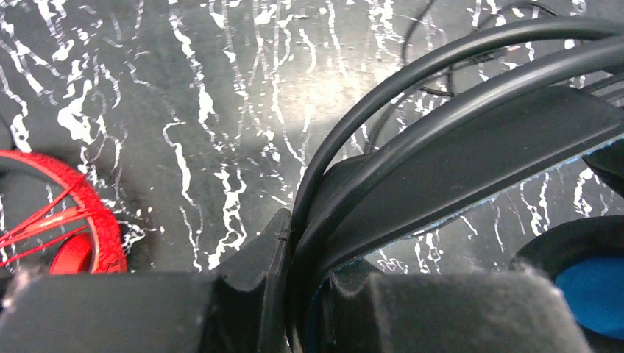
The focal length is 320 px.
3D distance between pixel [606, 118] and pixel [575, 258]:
12.6cm
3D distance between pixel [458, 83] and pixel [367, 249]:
29.9cm
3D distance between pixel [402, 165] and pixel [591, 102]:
4.5cm
